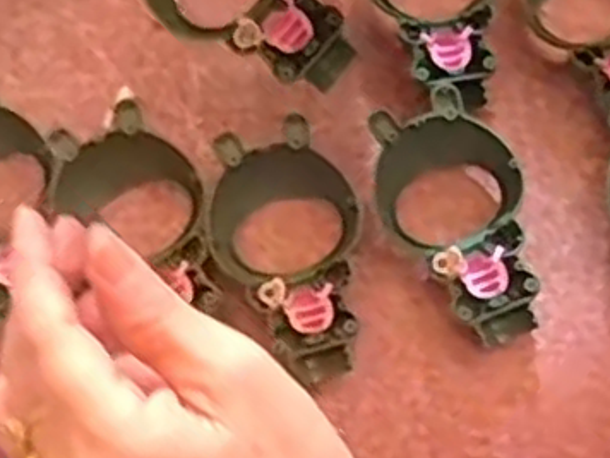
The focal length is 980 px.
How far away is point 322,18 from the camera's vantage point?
0.390 metres

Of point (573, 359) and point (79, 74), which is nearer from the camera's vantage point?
point (573, 359)

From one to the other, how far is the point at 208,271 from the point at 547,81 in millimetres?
169

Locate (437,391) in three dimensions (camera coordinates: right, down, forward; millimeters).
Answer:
(53, 65, 395)

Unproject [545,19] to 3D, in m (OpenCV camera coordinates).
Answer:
(0.108, -0.094, 0.431)

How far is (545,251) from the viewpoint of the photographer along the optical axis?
40.9 centimetres

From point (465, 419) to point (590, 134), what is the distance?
13.4cm

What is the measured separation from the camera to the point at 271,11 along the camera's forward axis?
392 millimetres

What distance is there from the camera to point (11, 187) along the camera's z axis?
431mm

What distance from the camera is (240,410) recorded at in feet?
0.925

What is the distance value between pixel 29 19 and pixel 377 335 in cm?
21.0

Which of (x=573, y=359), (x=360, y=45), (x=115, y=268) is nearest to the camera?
(x=115, y=268)

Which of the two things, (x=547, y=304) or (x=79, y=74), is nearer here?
(x=547, y=304)

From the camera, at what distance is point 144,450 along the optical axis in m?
0.266

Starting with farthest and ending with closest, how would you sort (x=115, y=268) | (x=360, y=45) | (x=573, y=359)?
1. (x=360, y=45)
2. (x=573, y=359)
3. (x=115, y=268)

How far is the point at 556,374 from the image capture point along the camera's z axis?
1.298ft

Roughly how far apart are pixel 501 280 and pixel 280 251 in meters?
0.093

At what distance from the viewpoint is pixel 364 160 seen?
16.52 inches

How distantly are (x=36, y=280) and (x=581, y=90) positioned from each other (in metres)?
0.250

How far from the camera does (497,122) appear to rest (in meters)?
0.422

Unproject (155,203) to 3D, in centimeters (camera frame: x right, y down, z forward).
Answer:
(-6.3, -1.1, 42.6)

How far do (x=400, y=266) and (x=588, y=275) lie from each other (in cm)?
7.9

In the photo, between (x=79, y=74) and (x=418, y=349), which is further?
(x=79, y=74)
